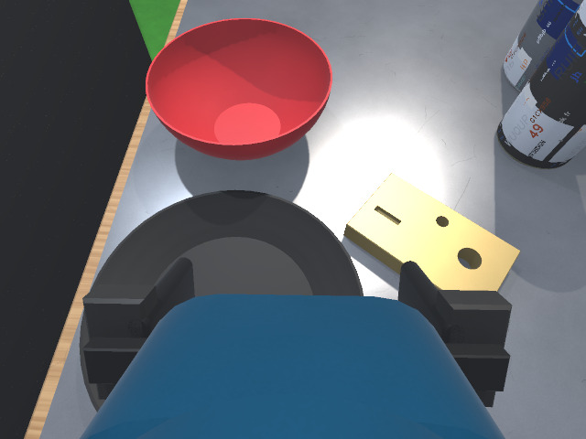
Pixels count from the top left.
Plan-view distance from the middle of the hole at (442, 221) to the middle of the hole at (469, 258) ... 0.03 metres
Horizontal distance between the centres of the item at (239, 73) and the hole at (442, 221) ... 0.15 metres
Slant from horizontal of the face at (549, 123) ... 90 deg
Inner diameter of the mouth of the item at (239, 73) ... 0.11 metres
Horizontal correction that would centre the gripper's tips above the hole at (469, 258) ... 0.11 metres
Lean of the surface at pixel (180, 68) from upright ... 27 deg
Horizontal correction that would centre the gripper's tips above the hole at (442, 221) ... 0.11 metres
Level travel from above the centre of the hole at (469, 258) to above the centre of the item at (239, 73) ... 0.17 metres
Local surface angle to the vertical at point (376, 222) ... 90 deg
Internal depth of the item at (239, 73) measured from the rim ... 0.05 metres
